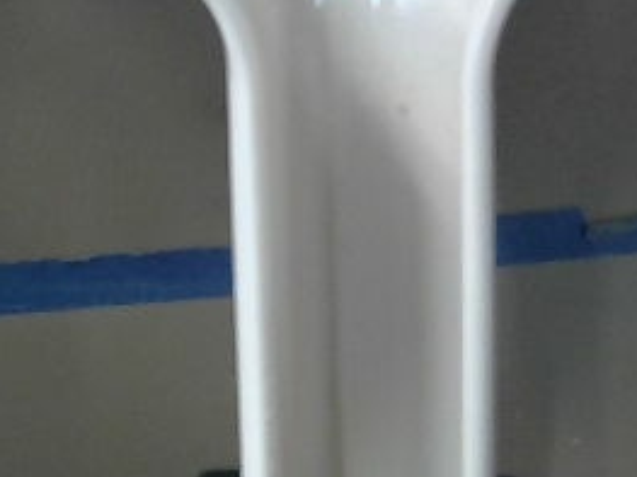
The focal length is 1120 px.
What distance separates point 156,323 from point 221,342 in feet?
0.042

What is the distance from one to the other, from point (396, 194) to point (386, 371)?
0.022 meters

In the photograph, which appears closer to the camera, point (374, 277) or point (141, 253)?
point (374, 277)

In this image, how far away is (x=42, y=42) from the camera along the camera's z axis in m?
0.196

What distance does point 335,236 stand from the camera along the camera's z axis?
0.138 m

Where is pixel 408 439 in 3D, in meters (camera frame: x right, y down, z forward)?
(0.011, 0.025, 0.140)

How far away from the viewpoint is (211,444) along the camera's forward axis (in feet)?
0.695

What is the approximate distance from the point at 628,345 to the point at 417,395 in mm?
87

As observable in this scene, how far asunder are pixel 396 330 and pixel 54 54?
9.2cm

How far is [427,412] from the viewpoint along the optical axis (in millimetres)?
139

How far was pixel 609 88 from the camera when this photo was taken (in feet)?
0.670

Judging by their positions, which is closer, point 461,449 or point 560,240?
point 461,449

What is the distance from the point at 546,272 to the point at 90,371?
87 mm

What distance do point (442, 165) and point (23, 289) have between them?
0.325 ft

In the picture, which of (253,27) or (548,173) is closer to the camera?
(253,27)

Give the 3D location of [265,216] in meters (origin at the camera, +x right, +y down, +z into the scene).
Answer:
(-0.006, -0.003, 0.133)

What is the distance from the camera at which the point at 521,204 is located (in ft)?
0.679

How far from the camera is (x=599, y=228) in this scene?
0.685ft

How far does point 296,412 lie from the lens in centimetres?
13.7

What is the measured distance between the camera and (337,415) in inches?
5.53

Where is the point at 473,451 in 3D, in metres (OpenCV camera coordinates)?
(0.018, 0.025, 0.134)
